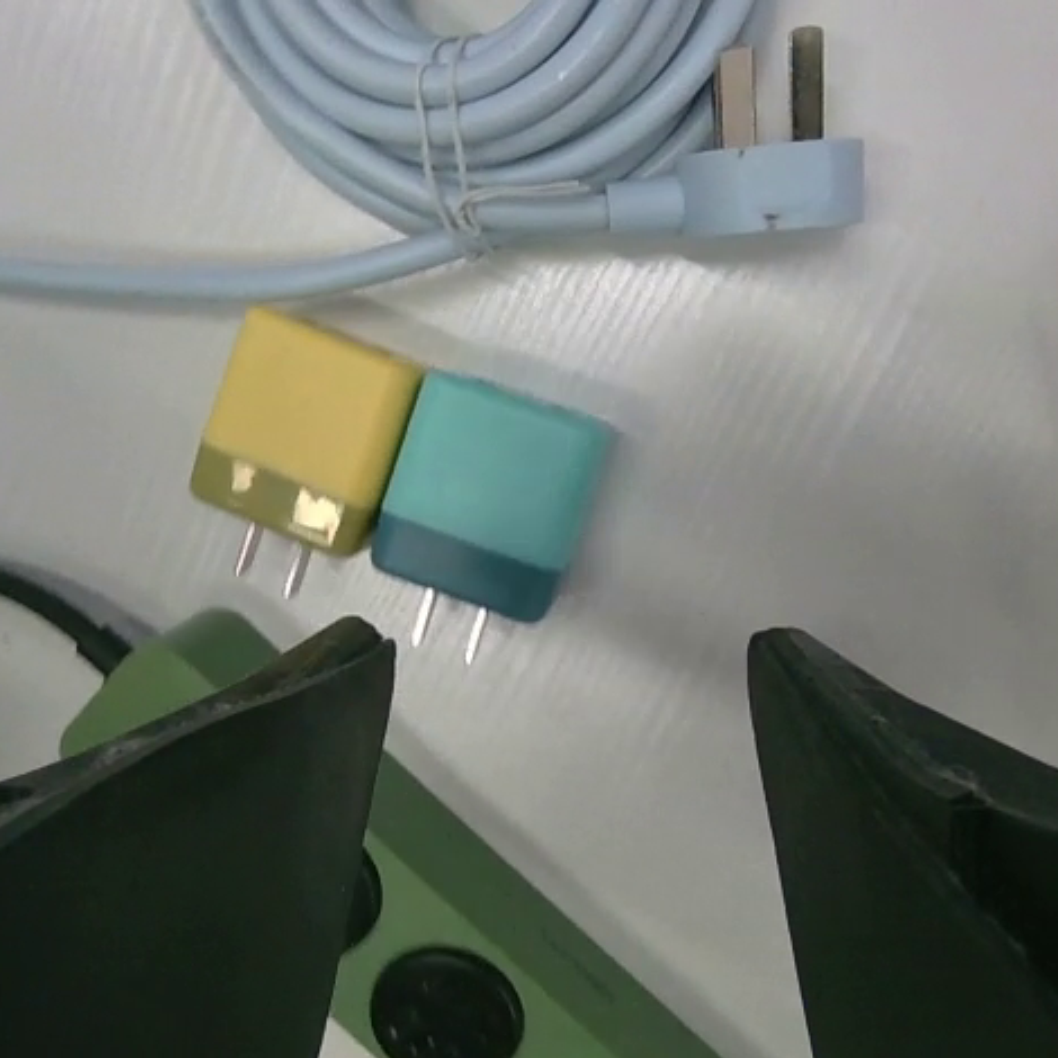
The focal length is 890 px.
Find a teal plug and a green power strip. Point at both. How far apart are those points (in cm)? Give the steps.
Teal plug: pixel (500, 467), depth ≈ 18.3 cm
Green power strip: pixel (469, 980), depth ≈ 20.0 cm
Offset across the image ≈ 11.6 cm
Depth offset = 20.0 − 18.3 = 1.7 cm
Straight-line distance = √(offset across the image² + depth offset²) = √(11.6² + 1.7²) = 11.7 cm
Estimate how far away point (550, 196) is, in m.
0.171
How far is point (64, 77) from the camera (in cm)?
20.5
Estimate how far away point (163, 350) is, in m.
0.213
